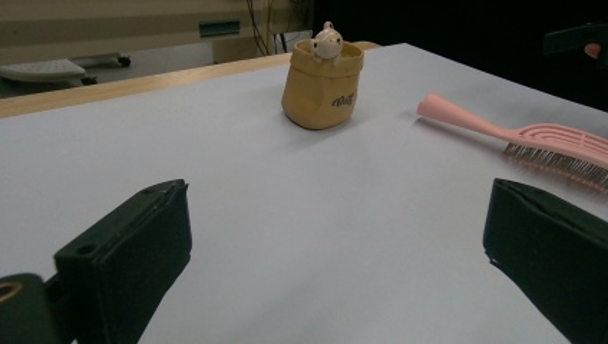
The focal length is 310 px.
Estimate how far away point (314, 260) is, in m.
0.207
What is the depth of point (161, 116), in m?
0.330
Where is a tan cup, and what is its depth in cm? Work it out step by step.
Pixel: (320, 93)
Opposite edges: (286, 76), (355, 91)
Size in pixels = √((355 - 286)² + (91 - 76)²) = 71 px
Real size ≈ 7.4 cm
Distance = focal length · real size / size in pixels = 310 · 7.4 / 71 = 32.3 cm
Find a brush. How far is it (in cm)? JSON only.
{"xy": [551, 146], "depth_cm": 30.8}
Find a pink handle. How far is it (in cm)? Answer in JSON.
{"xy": [436, 109], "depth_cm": 36.0}
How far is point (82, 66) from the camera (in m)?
1.708
